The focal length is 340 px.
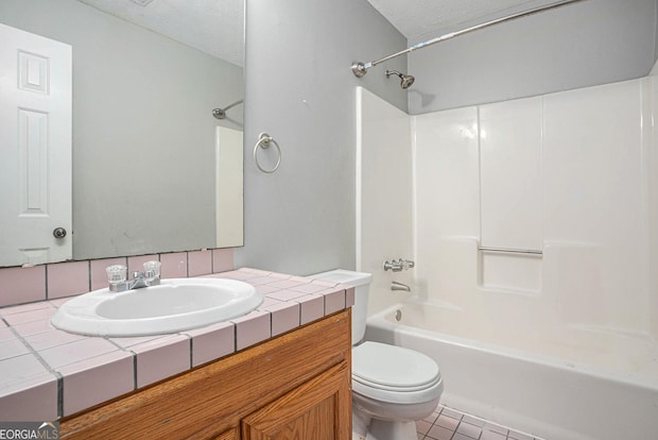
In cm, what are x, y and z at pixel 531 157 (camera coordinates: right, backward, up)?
(132, -218, 40)

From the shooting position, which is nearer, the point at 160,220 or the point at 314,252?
the point at 160,220

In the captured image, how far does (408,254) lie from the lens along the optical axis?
2.55 metres

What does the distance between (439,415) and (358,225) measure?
110 centimetres

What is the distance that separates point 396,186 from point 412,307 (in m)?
0.89

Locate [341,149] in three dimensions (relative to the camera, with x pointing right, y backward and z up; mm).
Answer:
(70, -1889, 397)

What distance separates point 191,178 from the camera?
117 centimetres

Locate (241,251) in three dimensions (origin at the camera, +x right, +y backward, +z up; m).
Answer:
(-0.34, -1.33, -0.12)

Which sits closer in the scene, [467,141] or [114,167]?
[114,167]

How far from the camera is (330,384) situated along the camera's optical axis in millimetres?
887

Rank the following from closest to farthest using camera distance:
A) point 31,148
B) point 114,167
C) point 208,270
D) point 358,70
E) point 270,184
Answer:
point 31,148, point 114,167, point 208,270, point 270,184, point 358,70

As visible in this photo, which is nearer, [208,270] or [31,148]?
[31,148]

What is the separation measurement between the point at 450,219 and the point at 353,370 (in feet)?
4.86

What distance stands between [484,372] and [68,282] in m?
1.72

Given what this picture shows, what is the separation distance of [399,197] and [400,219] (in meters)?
0.16

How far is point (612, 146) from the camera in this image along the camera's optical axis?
1.95 m

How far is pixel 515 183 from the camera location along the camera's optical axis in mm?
2226

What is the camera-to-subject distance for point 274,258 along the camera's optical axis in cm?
148

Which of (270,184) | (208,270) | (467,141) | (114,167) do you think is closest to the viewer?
(114,167)

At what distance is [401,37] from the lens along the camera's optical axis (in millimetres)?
2567

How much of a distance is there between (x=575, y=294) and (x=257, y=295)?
2068mm

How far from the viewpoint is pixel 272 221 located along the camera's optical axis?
1.47 m

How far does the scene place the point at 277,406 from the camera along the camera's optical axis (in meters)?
0.74
